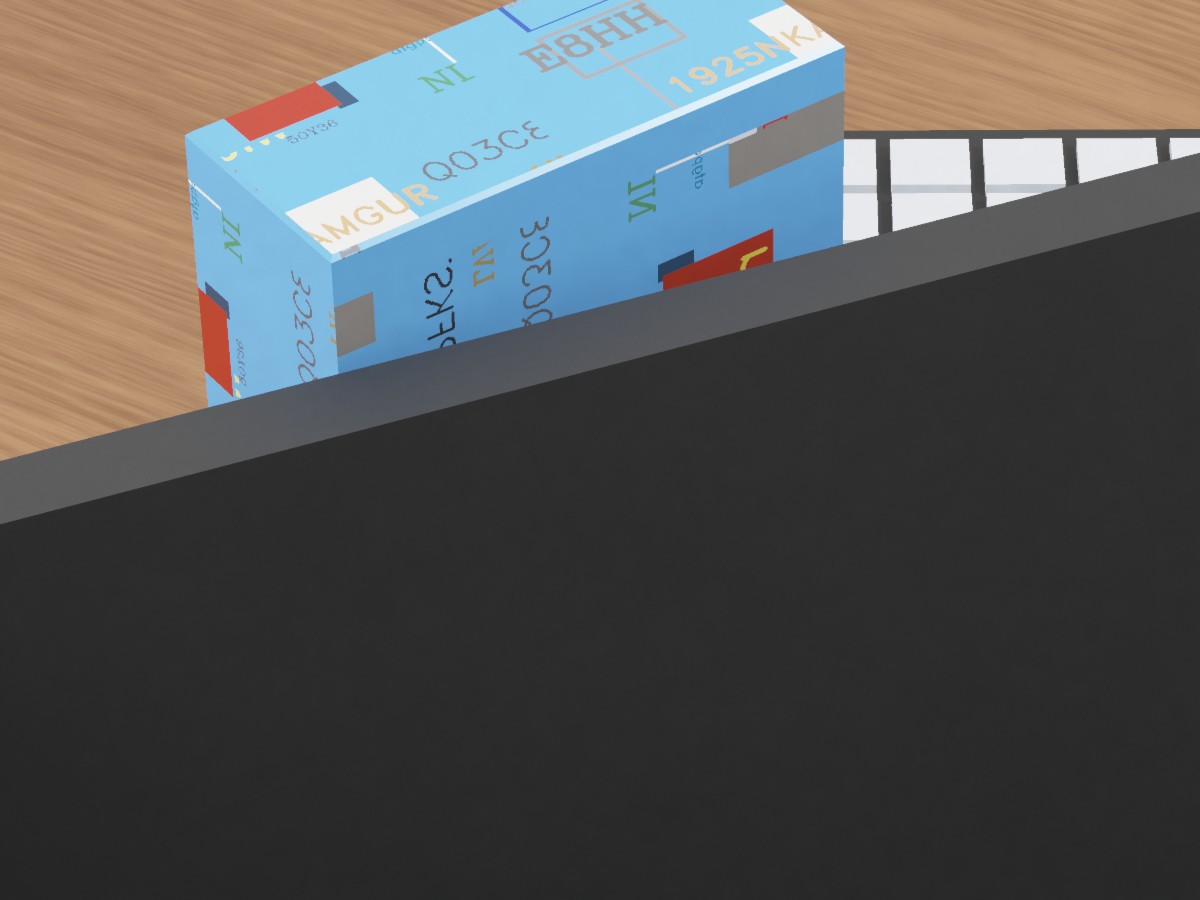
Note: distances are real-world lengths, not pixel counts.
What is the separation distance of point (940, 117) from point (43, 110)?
0.191 m

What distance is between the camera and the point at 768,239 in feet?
2.580

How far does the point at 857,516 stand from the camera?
2.546 ft

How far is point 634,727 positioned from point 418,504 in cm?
6.3

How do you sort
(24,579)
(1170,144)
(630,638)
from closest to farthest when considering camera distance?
(24,579) → (630,638) → (1170,144)

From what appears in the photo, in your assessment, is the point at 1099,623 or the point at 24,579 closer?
the point at 24,579

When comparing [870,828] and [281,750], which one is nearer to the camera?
[281,750]

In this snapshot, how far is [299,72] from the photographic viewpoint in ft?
3.625

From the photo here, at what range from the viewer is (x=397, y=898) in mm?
786

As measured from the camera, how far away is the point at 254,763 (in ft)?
2.489

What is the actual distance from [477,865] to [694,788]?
36 mm

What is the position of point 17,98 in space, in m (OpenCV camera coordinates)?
(-0.124, -0.075, 1.099)

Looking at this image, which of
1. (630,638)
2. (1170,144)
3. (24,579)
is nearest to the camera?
(24,579)

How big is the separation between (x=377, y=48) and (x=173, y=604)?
392 millimetres

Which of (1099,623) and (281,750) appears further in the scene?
(1099,623)

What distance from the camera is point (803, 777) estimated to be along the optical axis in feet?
2.639

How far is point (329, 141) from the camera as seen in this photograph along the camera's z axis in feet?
2.481

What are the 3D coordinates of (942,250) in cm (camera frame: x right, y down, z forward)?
(5.1, -2.9, 76.0)

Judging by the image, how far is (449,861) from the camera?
786 mm

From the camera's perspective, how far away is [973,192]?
3.414ft

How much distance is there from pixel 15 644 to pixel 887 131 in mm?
371

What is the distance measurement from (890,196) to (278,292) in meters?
0.307

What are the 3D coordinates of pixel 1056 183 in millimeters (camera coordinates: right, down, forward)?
(92, -54, 1037)
